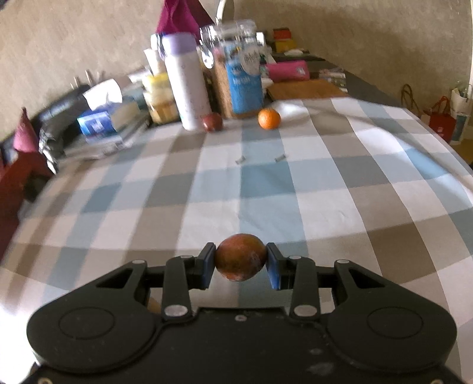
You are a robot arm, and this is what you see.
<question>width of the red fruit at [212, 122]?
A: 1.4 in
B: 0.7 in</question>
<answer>A</answer>
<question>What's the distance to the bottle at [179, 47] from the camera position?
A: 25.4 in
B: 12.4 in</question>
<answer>B</answer>
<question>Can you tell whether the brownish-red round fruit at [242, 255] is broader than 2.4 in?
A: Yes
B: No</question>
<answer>B</answer>
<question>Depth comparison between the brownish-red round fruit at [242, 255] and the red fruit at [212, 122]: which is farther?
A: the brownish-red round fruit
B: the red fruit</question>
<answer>B</answer>
